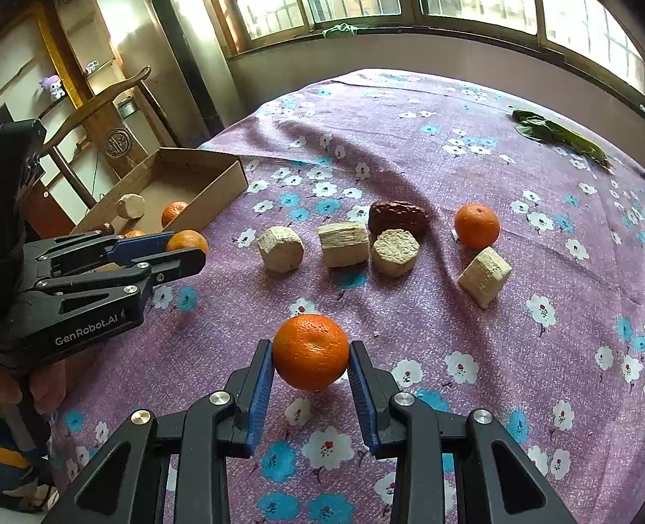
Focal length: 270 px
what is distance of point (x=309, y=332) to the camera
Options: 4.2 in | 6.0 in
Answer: 4.2 in
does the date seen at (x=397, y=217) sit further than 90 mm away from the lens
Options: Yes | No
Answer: Yes
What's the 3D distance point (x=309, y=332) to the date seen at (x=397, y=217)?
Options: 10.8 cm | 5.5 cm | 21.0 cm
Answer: 10.8 cm
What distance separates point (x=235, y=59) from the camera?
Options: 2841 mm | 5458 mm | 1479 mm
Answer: 1479 mm
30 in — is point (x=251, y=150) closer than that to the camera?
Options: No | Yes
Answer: Yes
